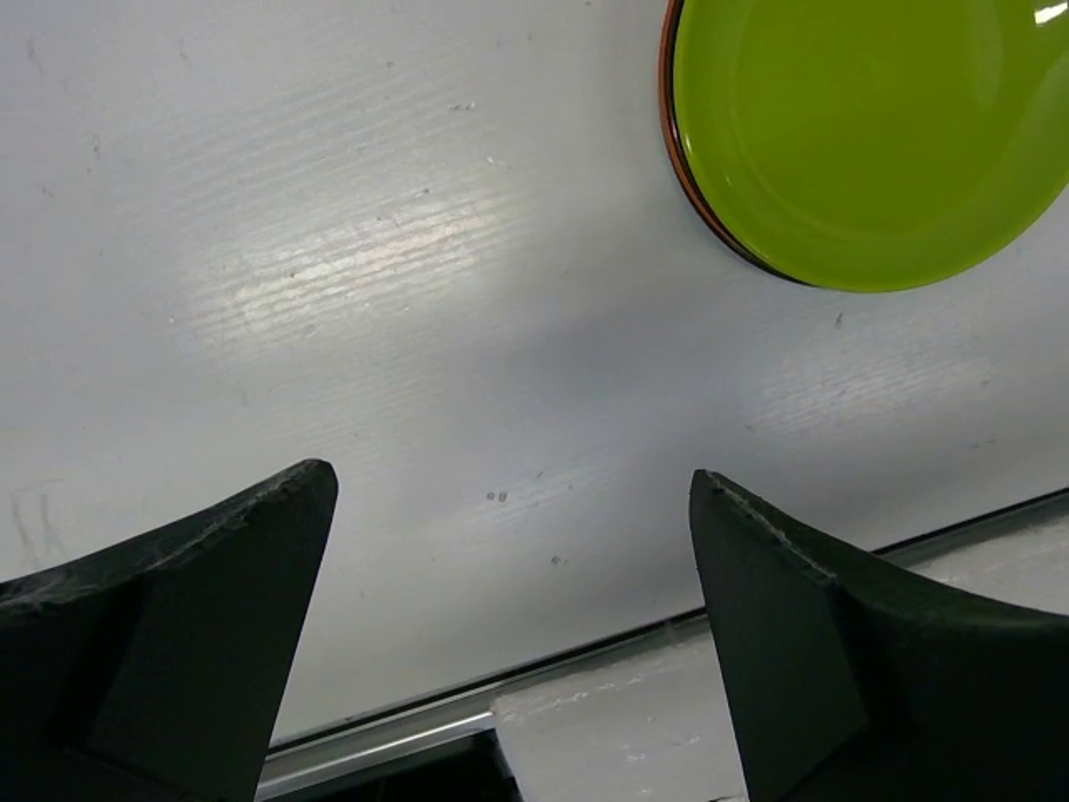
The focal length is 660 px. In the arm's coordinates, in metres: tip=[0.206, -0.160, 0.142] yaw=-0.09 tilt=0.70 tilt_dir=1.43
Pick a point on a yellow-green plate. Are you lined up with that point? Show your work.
Yellow-green plate: pixel (866, 142)
Going straight down, the gripper lands at: (507, 389)
Error right in the picture: about 0.133 m
Error up in the picture: about 0.097 m
Picture right, in the arm's axes = (cos(yaw), sin(yaw)) = (cos(-0.09), sin(-0.09)) = (0.996, -0.090)
Picture up, in the arm's axes = (-sin(yaw), cos(yaw)) = (0.090, 0.996)
Move = error right * picture right + error up * picture up = 0.133 * (0.996, -0.090) + 0.097 * (0.090, 0.996) = (0.141, 0.085) m
Goal = tip + move = (0.206, -0.160) + (0.141, 0.085) = (0.347, -0.075) m
Distance to move = sqrt(0.141^2 + 0.085^2) = 0.165 m
Lined up (within 0.02 m)? 0.165 >= 0.02, so no
